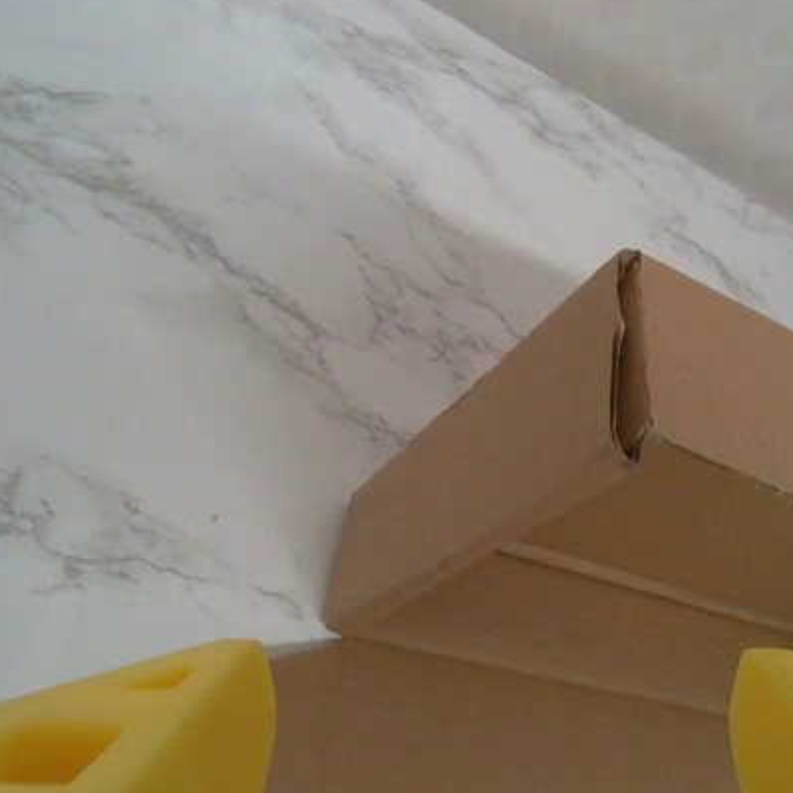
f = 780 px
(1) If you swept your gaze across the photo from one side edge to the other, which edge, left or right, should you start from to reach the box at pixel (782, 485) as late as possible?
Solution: left
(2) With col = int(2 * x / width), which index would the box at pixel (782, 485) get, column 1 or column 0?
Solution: column 1
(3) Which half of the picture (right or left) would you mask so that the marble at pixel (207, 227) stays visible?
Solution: right
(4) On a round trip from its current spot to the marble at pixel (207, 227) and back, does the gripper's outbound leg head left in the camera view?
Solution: yes
